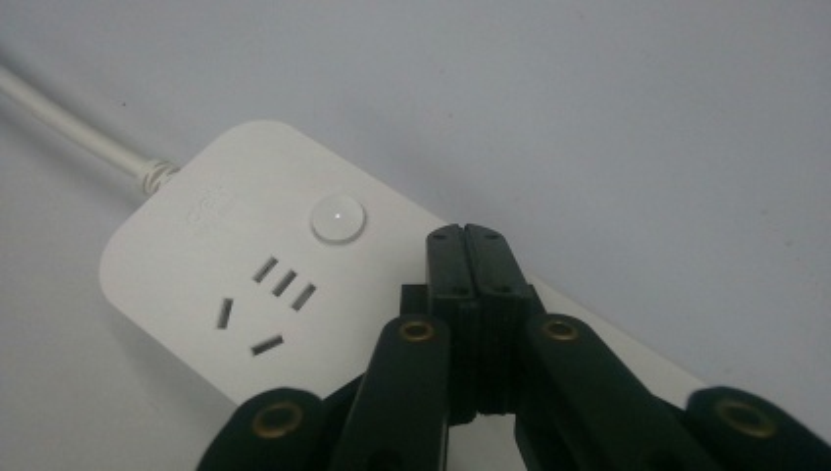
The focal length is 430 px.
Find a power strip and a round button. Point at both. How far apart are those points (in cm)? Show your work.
Power strip: at (245, 283), depth ≈ 10.7 cm
Round button: at (338, 218), depth ≈ 11.4 cm
Offset across the image ≈ 2.8 cm
Depth offset = 11.4 - 10.7 = 0.7 cm
Straight-line distance = √(offset across the image² + depth offset²) = √(2.8² + 0.7²) = 2.9 cm
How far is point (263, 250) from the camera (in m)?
0.11
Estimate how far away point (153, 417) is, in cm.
12.2
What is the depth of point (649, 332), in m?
0.14
